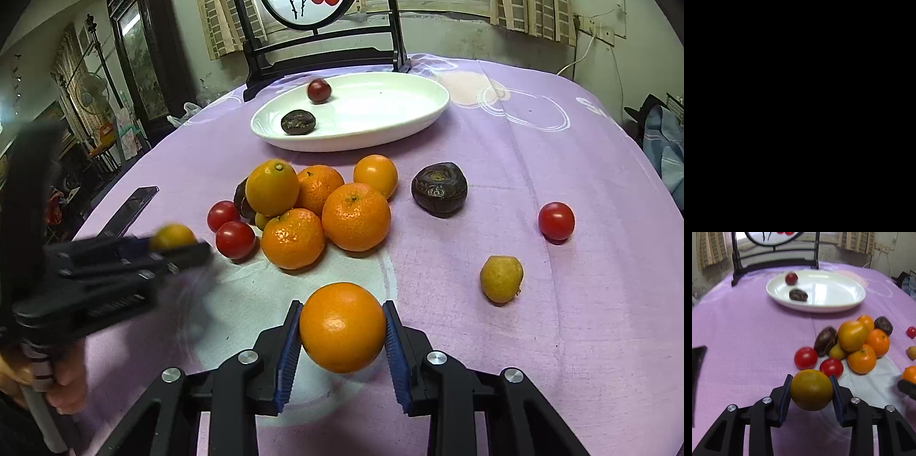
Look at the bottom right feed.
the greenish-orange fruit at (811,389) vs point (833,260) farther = point (833,260)
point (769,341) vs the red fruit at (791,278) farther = red fruit at (791,278)
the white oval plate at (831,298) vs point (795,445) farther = white oval plate at (831,298)
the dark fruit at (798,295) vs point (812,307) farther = dark fruit at (798,295)
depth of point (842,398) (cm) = 8
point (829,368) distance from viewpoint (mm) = 139
